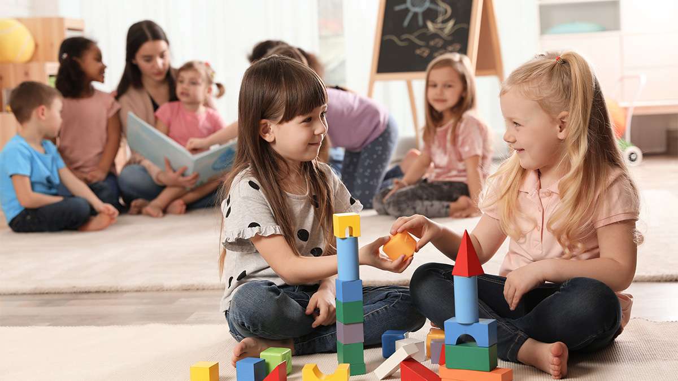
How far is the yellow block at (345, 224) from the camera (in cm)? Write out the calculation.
Edge pixels: (333, 225), (360, 225)
True size ≈ 3.7 cm
Size in the image = 360 - 333 = 27 px
Focal length ≈ 1430 px
Distance from the camera = focal length × true size / size in the image = 1430 × 3.7 / 27 = 196.0 cm
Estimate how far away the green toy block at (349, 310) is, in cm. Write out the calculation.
Edge pixels: (336, 312), (363, 312)
True size ≈ 3.7 cm
Size in the image = 363 - 336 = 27 px
Distance from the camera = focal length × true size / size in the image = 1430 × 3.7 / 27 = 196.0 cm
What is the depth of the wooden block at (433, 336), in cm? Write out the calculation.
Edge pixels: (441, 329), (426, 356)
True size ≈ 4.5 cm
Size in the image = √((441 - 426)² + (356 - 329)²) = 31 px
Distance from the camera = focal length × true size / size in the image = 1430 × 4.5 / 31 = 207.6 cm
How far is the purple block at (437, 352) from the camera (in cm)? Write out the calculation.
Edge pixels: (437, 338), (435, 364)
True size ≈ 3.6 cm
Size in the image = √((437 - 435)² + (364 - 338)²) = 26 px
Distance from the camera = focal length × true size / size in the image = 1430 × 3.6 / 26 = 198.0 cm
